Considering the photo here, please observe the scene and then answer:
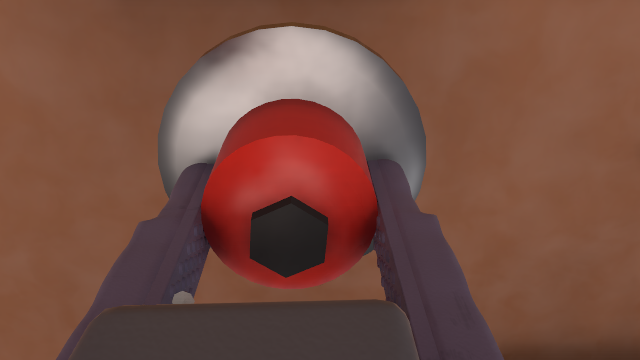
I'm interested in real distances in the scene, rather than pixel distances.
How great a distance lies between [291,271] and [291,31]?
0.232 feet

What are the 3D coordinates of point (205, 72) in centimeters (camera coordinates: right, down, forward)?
(-3.5, -3.3, 15.4)

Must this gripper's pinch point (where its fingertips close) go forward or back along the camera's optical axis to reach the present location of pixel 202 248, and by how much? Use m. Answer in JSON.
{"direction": "back", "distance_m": 0.029}

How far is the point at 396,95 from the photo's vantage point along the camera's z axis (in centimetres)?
15.8

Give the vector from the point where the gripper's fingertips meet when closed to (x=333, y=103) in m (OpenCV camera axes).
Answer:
(0.013, -0.025, -0.011)

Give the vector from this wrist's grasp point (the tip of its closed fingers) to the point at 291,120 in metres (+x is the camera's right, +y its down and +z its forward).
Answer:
(0.001, -0.018, -0.031)

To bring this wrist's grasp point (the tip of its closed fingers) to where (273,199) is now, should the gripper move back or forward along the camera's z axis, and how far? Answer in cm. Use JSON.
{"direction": "back", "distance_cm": 4.2}

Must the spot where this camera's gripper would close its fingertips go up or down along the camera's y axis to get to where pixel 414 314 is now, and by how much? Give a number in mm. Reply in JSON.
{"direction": "down", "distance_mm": 24}

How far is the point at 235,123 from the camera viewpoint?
0.16 metres

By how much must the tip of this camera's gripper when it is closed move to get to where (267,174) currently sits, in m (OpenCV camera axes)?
(-0.004, -0.003, -0.043)

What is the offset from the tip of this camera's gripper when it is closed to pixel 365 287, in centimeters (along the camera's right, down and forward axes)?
(5.0, 9.7, 29.4)

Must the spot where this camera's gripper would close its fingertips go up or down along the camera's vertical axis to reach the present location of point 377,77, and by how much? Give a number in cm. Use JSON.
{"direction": "up", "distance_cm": 3.3}

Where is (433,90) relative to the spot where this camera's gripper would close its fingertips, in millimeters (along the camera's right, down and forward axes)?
(95, -69, 215)

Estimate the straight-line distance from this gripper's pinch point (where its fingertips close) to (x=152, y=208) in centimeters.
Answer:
28.6

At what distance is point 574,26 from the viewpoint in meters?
0.36

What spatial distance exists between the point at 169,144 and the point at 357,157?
0.07 m

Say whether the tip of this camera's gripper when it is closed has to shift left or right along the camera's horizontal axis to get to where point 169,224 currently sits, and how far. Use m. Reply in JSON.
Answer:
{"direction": "left", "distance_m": 0.029}

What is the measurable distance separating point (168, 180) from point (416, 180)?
84 mm

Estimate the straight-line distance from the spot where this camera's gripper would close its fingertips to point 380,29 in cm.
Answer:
22.9

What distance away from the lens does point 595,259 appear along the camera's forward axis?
0.46 meters
